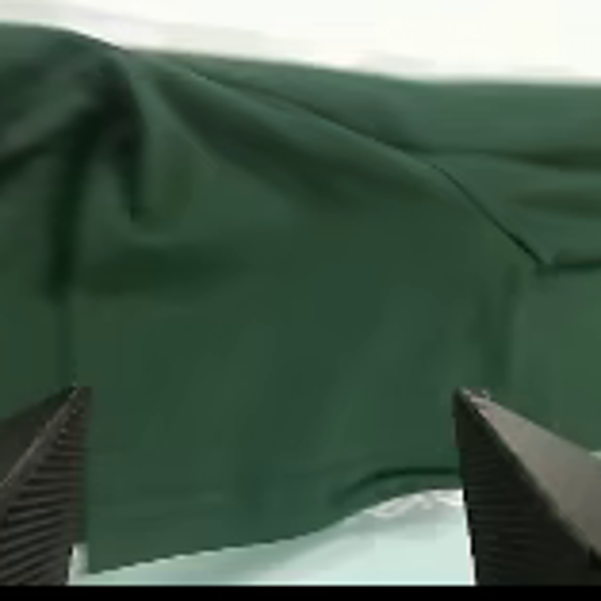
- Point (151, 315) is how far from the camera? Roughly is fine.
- 32 cm
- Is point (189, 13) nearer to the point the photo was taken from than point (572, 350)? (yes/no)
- yes
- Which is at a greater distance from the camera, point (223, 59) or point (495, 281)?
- point (495, 281)
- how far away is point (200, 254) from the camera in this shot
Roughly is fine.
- 32 cm
